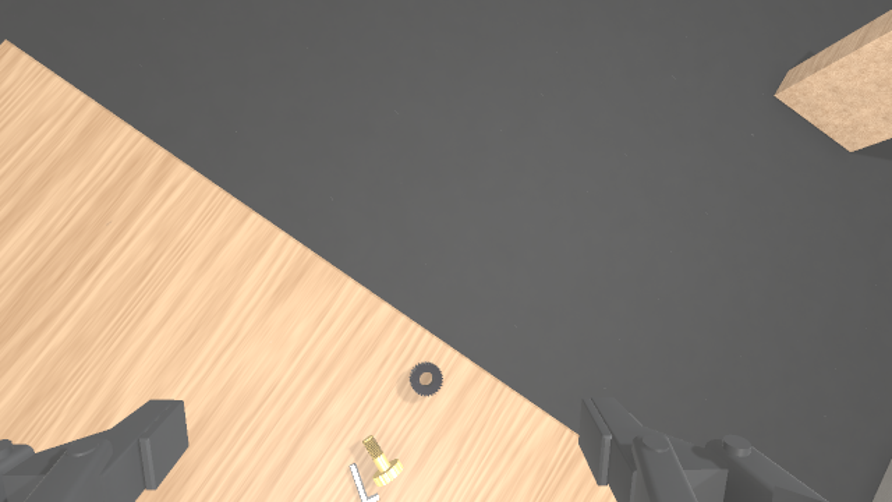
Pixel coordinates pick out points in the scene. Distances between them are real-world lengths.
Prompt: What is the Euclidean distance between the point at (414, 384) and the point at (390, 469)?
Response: 0.06 m

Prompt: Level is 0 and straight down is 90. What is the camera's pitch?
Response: 79 deg

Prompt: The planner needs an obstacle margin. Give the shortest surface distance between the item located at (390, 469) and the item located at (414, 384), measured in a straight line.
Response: 0.05 m

